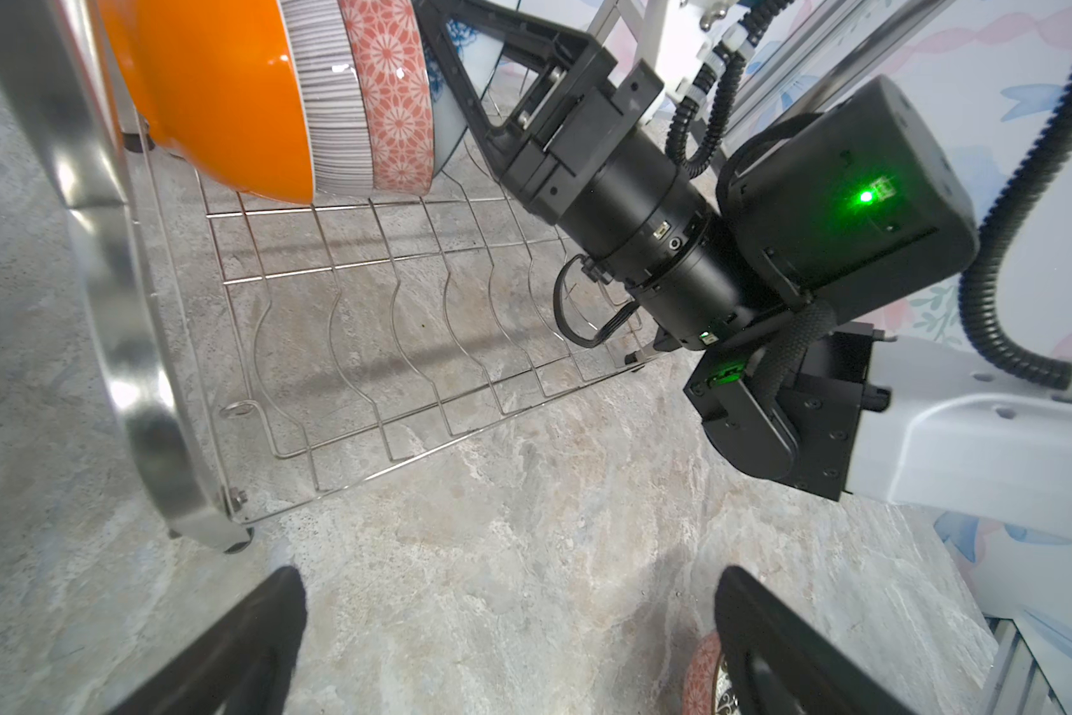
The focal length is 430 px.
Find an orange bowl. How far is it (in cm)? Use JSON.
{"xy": [191, 18], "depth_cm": 15.0}
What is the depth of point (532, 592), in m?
0.27
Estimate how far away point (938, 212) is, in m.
0.14
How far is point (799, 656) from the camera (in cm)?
7.0
